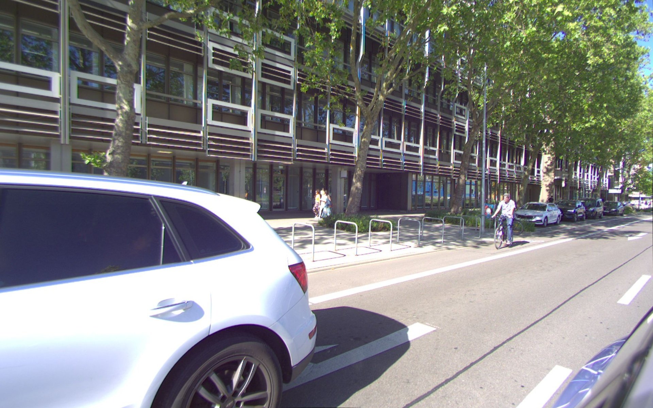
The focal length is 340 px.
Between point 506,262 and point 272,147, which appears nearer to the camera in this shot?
point 506,262

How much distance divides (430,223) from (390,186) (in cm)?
1030

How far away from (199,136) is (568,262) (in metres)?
14.8

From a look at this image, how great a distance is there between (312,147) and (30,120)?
13.0 meters

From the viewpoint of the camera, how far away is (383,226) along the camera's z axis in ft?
49.9

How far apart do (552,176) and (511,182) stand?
8.77 metres

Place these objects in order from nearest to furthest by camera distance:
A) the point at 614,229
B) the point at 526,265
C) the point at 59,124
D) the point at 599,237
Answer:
the point at 526,265 < the point at 59,124 < the point at 599,237 < the point at 614,229

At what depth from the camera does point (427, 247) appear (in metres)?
10.6

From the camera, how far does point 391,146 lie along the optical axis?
25627 millimetres

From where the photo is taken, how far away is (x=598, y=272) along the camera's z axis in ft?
23.3

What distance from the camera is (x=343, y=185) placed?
22912mm

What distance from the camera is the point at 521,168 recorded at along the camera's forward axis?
40498 mm

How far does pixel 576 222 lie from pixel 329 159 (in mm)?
17589

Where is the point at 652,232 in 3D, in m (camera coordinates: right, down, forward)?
(15.80, 1.50, 16.14)

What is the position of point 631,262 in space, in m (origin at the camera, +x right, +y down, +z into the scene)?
(7.52, 1.46, 8.22)

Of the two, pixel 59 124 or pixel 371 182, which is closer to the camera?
pixel 59 124

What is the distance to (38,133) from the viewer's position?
12.2 meters

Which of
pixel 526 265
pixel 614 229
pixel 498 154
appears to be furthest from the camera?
pixel 498 154

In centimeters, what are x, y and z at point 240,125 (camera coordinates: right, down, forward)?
(-395, -344, 1626)

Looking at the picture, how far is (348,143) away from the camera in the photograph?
2111cm

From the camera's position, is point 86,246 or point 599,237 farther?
point 599,237

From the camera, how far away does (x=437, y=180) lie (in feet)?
100

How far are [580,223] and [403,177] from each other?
1207cm
